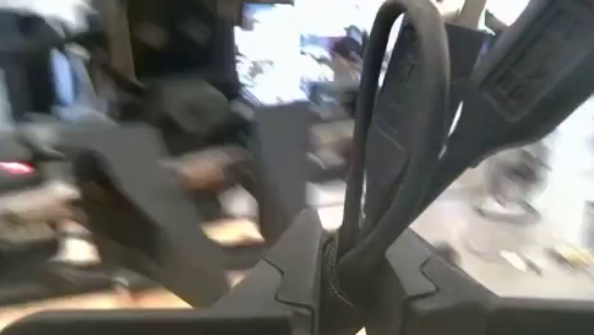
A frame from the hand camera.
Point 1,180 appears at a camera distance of 0.151 m.
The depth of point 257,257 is 0.666 m.
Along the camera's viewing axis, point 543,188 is 3.370 m out.
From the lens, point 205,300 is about 0.122 m away.
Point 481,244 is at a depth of 2.479 m.
